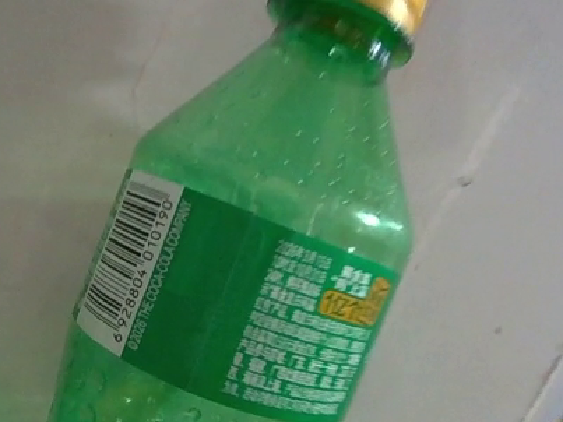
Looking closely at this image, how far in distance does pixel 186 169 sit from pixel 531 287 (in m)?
0.111

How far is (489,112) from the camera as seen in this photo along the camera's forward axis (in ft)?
0.514

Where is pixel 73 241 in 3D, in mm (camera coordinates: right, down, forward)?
(-55, 8, 141)

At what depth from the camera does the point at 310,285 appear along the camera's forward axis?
0.092 meters

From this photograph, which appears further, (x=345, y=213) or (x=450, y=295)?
(x=450, y=295)

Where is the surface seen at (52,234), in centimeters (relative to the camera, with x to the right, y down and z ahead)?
(-6.0, 0.6, 14.0)

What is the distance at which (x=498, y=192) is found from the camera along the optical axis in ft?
0.515

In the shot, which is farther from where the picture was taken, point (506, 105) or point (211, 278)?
point (506, 105)

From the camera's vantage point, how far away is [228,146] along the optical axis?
9.8 centimetres

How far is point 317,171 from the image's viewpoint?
0.323ft

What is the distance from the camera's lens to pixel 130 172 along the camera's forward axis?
106 millimetres

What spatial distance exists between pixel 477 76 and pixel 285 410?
10.8cm

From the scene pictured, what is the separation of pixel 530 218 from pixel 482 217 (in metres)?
0.014

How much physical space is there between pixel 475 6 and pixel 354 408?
0.378ft

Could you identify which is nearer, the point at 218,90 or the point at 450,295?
the point at 218,90

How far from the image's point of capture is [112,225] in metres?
0.104

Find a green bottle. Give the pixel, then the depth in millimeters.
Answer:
[234, 322], 90 millimeters

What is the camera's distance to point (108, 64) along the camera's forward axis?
142mm
